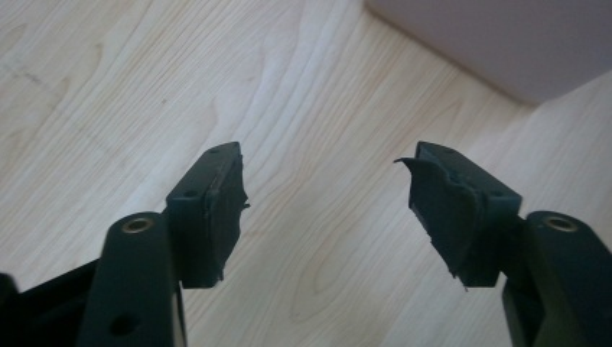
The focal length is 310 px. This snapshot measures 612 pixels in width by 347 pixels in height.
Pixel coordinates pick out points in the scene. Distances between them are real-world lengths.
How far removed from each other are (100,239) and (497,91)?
0.912ft

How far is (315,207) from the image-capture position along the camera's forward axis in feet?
0.648

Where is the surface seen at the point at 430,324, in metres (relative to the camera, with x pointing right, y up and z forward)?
(0.074, -0.090, 0.185)

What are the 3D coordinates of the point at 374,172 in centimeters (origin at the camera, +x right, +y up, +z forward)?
(4.3, 0.1, 19.9)

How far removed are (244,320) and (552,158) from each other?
0.215 m

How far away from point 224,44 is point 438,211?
0.191m

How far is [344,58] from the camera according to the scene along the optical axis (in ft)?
0.698

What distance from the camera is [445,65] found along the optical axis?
0.207m

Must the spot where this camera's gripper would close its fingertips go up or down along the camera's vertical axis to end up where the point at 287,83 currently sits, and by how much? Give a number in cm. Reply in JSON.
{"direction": "up", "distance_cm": 6.3}

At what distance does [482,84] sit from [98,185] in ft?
0.864

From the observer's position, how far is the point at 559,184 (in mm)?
192

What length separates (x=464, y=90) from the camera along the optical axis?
0.204 meters

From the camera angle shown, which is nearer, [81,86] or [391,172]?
[391,172]

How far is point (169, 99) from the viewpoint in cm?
21.6

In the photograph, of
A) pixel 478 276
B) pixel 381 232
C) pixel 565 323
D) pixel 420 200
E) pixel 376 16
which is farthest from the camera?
pixel 376 16

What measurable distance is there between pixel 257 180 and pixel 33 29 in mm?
205

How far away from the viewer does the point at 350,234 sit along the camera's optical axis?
0.639 feet

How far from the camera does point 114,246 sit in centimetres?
6.6

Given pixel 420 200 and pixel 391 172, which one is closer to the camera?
pixel 420 200

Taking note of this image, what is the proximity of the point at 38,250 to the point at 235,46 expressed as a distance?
190mm

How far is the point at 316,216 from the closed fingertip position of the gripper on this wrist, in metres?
0.089

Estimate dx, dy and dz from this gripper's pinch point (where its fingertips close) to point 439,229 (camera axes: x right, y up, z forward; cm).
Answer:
(2.8, -1.4, -2.2)

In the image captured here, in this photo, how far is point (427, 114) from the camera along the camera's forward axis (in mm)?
203

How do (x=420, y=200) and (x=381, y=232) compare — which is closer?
(x=420, y=200)

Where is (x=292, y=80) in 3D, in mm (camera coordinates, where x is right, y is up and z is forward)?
(-9, 63, 212)

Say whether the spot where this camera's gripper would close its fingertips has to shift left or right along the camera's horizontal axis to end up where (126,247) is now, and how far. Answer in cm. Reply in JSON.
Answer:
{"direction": "left", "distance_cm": 4.8}

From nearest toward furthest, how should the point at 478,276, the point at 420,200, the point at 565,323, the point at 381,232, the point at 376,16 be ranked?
the point at 565,323 < the point at 478,276 < the point at 420,200 < the point at 381,232 < the point at 376,16
